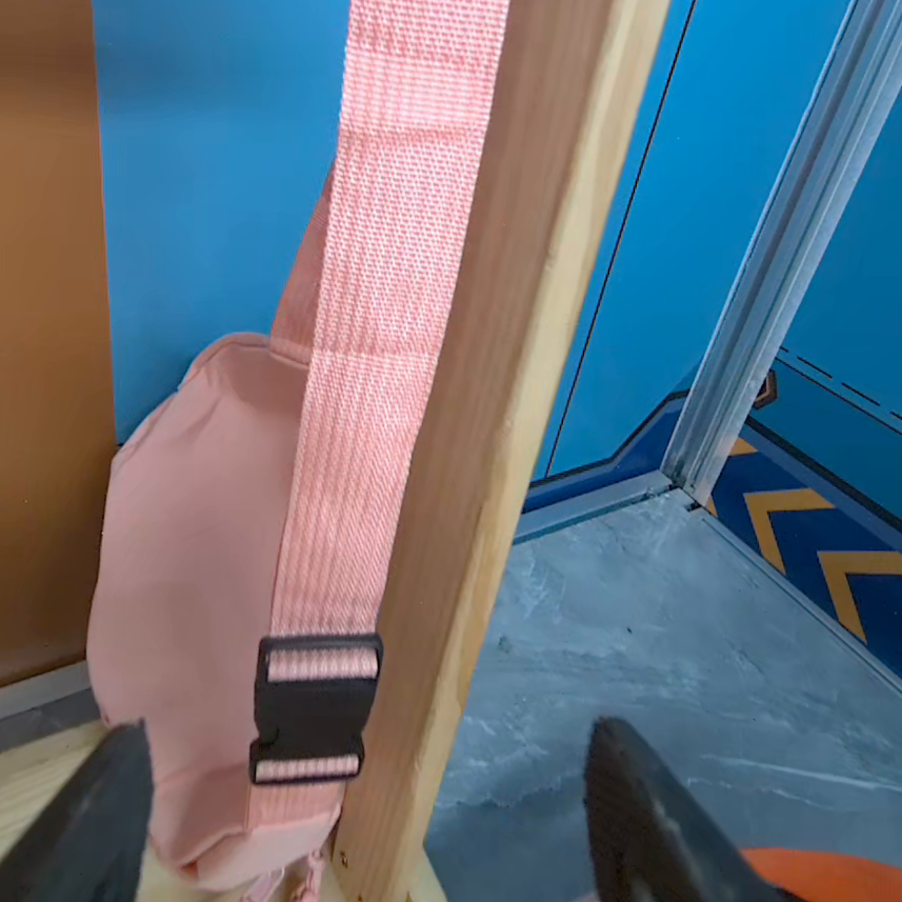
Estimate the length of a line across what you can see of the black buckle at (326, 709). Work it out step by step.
Real size ≈ 4.1 cm
Opposite edges: (254, 704), (369, 713)
Size in the image = sqrt((369 - 254)^2 + (713 - 704)^2) = 115 px
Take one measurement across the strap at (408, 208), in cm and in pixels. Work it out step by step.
Real size ≈ 3.7 cm
Opposite edges: (327, 193), (466, 219)
Size in the image = sqrt((466 - 327)^2 + (219 - 193)^2) = 141 px
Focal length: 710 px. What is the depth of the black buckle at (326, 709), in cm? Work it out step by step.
Distance from the camera = focal length * real size / size in the image = 710 * 4.1 / 115 = 25.3 cm
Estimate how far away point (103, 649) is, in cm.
35.5
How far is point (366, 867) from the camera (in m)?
0.349
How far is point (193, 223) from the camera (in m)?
0.382
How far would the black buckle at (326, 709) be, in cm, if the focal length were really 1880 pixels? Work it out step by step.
Distance from the camera = focal length * real size / size in the image = 1880 * 4.1 / 115 = 67.0 cm
